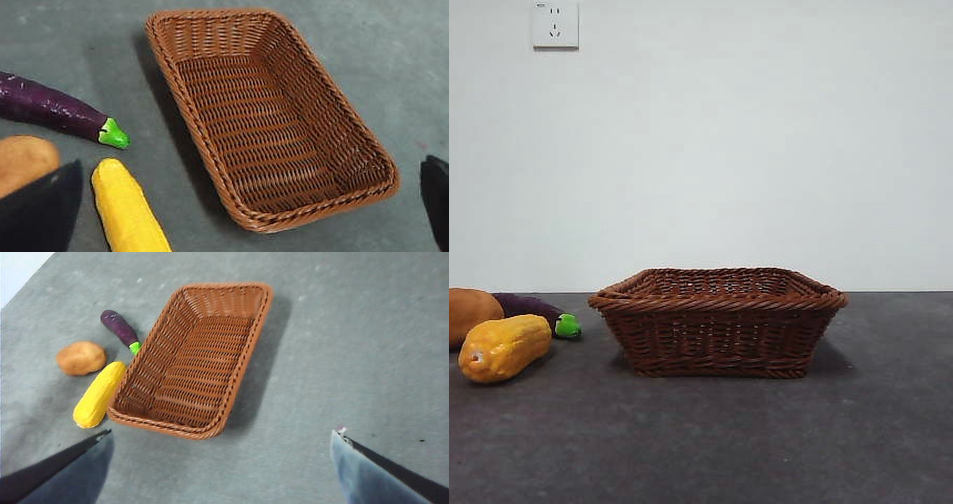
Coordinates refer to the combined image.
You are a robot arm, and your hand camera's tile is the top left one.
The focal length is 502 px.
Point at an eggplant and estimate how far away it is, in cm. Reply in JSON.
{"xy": [30, 102], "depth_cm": 47.2}
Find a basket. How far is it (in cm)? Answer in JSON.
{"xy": [268, 111], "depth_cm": 60.4}
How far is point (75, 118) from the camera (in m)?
0.48
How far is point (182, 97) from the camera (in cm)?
49.9
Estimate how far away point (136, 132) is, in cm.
53.0
